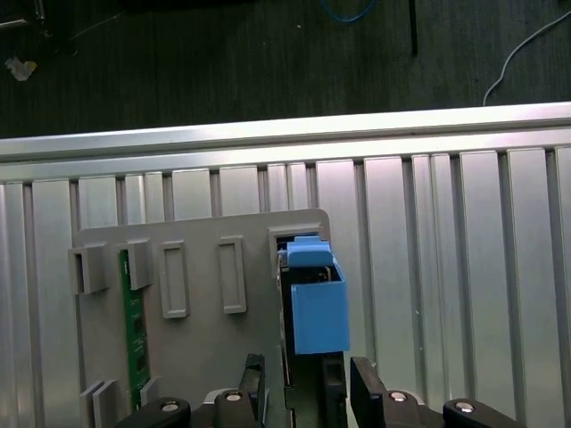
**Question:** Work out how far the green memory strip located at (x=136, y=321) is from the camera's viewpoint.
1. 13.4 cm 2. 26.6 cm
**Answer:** 2. 26.6 cm

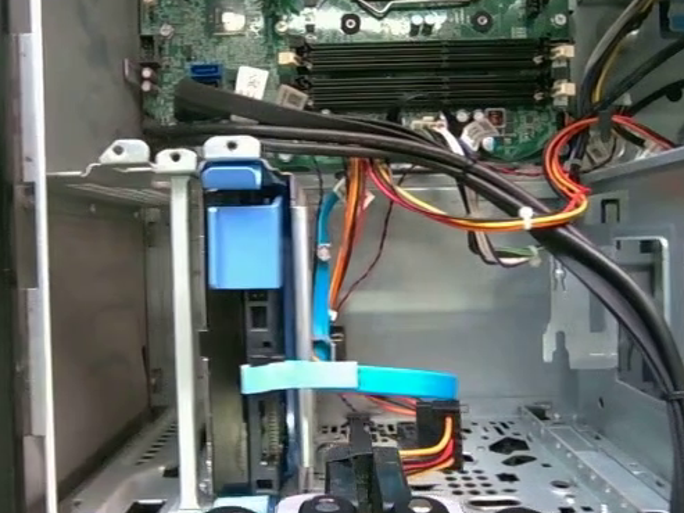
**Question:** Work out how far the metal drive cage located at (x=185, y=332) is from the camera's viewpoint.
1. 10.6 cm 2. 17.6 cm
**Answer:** 2. 17.6 cm

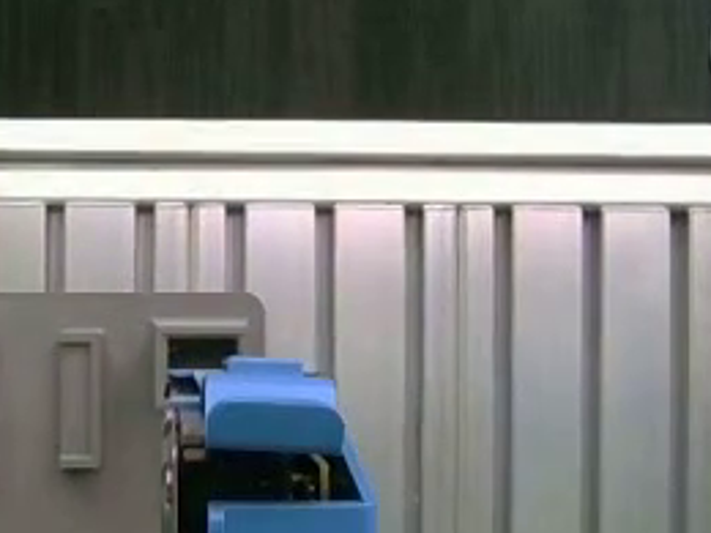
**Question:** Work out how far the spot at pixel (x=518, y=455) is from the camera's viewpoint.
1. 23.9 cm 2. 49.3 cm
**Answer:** 2. 49.3 cm

